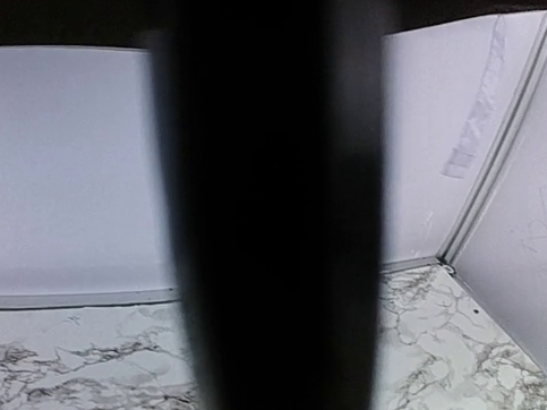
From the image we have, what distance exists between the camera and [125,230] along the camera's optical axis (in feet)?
1.428

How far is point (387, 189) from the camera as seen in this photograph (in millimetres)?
562

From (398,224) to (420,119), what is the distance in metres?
0.191

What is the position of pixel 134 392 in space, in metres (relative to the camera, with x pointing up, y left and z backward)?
(-0.195, 0.148, -0.351)

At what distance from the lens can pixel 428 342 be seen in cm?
49.9

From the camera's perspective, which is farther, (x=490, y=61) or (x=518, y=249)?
(x=518, y=249)

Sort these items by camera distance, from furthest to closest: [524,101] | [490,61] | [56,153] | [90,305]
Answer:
[524,101] > [490,61] > [90,305] > [56,153]

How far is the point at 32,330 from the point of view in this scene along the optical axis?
0.373 m

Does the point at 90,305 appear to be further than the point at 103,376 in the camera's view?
Yes

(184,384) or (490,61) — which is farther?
(490,61)

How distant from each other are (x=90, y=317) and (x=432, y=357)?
45.3 cm

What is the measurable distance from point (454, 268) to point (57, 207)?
0.722 m

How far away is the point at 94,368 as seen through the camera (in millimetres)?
360

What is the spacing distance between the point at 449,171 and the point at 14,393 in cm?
69.0

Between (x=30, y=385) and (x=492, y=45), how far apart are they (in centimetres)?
75.2

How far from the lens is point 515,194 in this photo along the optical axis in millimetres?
601

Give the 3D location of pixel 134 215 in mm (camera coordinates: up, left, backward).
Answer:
(-13, 163, -430)

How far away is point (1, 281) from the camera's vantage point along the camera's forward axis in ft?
1.310

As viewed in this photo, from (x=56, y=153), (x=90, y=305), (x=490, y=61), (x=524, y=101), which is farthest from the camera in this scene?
(x=524, y=101)

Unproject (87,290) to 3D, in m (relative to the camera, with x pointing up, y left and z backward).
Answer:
(-0.113, 0.245, -0.456)

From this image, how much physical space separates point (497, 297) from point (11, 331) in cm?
78.3

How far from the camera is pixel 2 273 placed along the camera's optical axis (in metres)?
0.396

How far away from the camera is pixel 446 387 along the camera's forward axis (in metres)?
0.429
